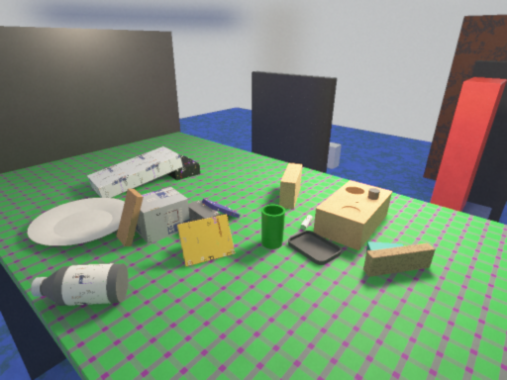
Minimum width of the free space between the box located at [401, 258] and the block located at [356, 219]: 5.9 cm
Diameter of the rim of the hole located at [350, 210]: 4.2 cm
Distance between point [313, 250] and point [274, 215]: 11.6 cm
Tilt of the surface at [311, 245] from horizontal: 1°
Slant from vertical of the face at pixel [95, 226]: 89°
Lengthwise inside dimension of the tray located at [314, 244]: 9.6 cm
